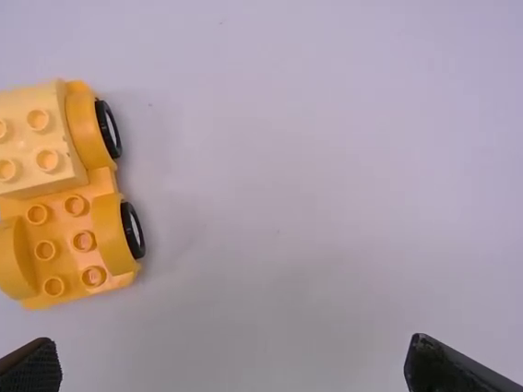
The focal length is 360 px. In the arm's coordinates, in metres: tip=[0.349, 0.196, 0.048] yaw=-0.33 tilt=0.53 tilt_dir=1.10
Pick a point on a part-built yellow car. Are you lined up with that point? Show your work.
Part-built yellow car: at (61, 243)
Where the gripper would land: (217, 306)
Offset right in the picture ≈ -0.068 m
Offset up in the picture ≈ 0.031 m
Picture right, in the arm's axes = (cos(yaw), sin(yaw)) = (cos(-0.33), sin(-0.33)) = (0.946, -0.324)
Picture up, in the arm's axes = (-sin(yaw), cos(yaw)) = (0.324, 0.946)
Move = offset right × picture right + offset up × picture up = -0.068 × (0.946, -0.324) + 0.031 × (0.324, 0.946) = (-0.054, 0.051) m
Goal = tip + move = (0.349, 0.196) + (-0.054, 0.051) = (0.295, 0.247) m
Length of the move = √((-0.054)² + 0.051²) = 0.074 m
Lined up (within 0.02 m)? 0.074 ≥ 0.02, so no
